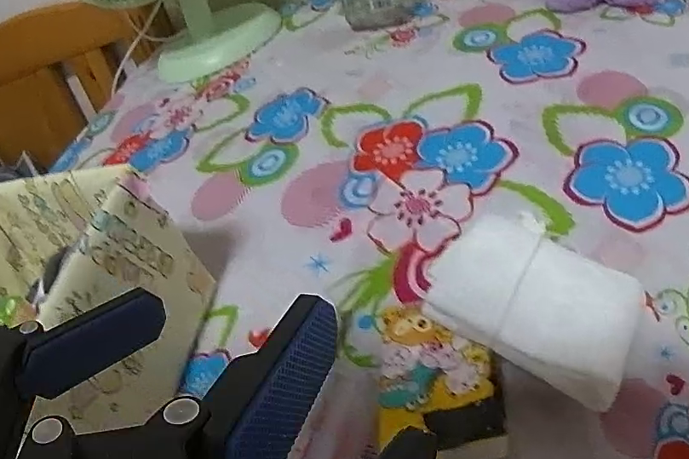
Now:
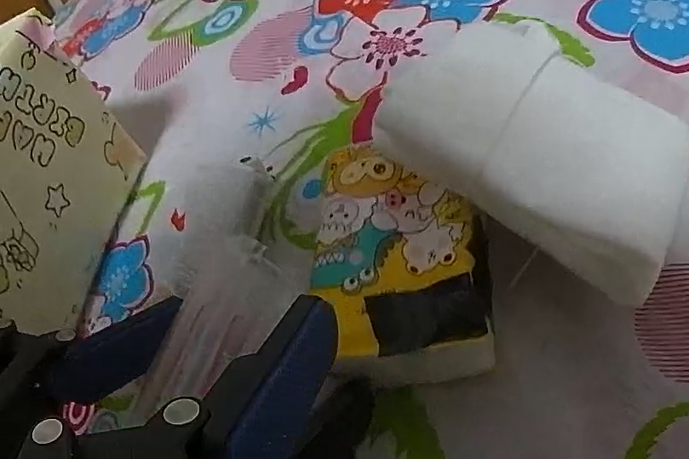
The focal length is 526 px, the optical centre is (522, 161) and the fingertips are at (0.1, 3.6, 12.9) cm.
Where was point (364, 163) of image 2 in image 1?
[410, 320]
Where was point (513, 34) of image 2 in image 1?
[514, 225]
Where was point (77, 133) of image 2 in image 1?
[168, 267]
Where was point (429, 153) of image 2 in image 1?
[460, 319]
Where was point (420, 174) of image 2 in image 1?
[451, 329]
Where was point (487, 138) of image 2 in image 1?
[501, 307]
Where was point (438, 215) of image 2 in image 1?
[466, 357]
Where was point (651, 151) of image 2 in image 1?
[610, 307]
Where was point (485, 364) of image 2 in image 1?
[502, 453]
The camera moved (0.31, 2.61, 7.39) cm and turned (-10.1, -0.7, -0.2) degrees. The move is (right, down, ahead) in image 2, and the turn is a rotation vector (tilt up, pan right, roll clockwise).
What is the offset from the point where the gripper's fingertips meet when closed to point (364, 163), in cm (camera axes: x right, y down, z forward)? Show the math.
In image 1: (410, 320)
Lens distortion: small
Without the rotation = (410, 320) rotated by (10.1, 0.7, 0.2) degrees = (420, 222)
Parallax in y = 222 - 163 = 59 px
Pixels from centre = 222 - 161 = 61 px
Depth = (focal length * move down - pixels from centre * move ahead) / parallax = (526 * 2.61 - 61 * 7.39) / 59 = (1372.86 - 450.79) / 59 = 922.07 / 59 = 15.6 cm
Right of the camera = (x - centre x) * depth / focal length = (364 - 522) * 15.6 / 526 = -4.7 cm
Down from the camera = (y - centre y) * depth / focal length = (163 - 161) * 15.6 / 526 = 0.1 cm
From the fingertips = (right, down, depth) - fingertips = (-4.7, 0.1, 15.6) - (0.1, 3.6, 12.9) = (-4.8, -3.5, 2.7) cm
Is that point where the fingertips would close? no
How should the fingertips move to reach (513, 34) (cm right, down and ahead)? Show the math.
In image 1: (514, 225)
Lens distortion: small
Without the rotation = (514, 225) rotated by (10.1, 0.7, 0.2) degrees = (520, 132)
Parallax in y = 132 - 34 = 98 px
Pixels from centre = 132 - 161 = -29 px
Depth = (focal length * move down - pixels from centre * move ahead) / parallax = (526 * 2.61 - (-29) * 7.39) / 98 = (1372.86 - (-214.31)) / 98 = 1587.17 / 98 = 16.2 cm
Right of the camera = (x - centre x) * depth / focal length = (513 - 522) * 16.2 / 526 = -0.3 cm
Down from the camera = (y - centre y) * depth / focal length = (34 - 161) * 16.2 / 526 = -3.9 cm
From the fingertips = (right, down, depth) - fingertips = (-0.3, -3.9, 16.2) - (0.1, 3.6, 12.9) = (-0.4, -7.5, 3.3) cm
Is that point where the fingertips would close? no
